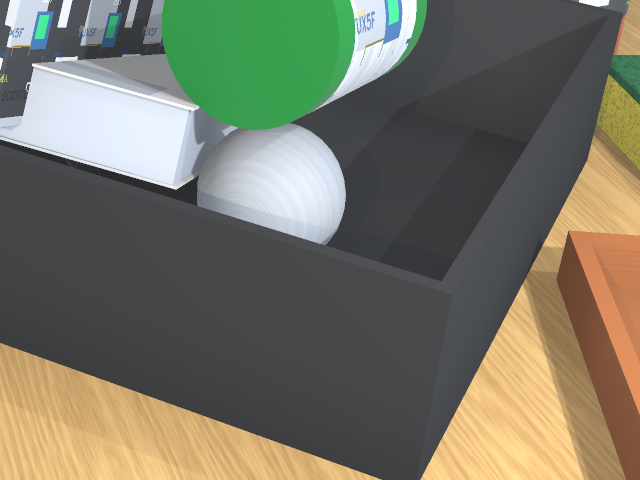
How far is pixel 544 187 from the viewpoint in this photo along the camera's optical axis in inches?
19.27

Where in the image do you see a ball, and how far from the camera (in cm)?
(275, 181), 46.2 cm

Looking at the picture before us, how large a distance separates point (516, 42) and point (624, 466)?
0.788 ft

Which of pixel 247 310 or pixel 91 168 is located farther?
pixel 91 168

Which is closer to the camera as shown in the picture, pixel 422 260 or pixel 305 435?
pixel 305 435

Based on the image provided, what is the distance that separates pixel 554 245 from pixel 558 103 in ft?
0.26

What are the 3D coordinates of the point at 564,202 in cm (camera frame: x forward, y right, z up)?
(57.2, 10.9, 1.7)

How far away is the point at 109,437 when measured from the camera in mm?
409

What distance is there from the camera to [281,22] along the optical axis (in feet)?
1.43

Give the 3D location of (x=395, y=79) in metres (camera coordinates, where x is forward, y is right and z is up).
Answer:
(0.627, 0.037, 0.079)

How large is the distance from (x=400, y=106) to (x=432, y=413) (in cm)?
26.9

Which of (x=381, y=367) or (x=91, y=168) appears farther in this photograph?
(x=91, y=168)

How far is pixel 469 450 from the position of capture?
423mm

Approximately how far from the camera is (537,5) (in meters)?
0.58

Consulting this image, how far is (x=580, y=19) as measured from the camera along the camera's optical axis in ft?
1.90

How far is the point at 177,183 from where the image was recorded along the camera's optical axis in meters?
0.46

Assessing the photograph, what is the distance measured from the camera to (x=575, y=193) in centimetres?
58.3

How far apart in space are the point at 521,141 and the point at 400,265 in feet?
0.45
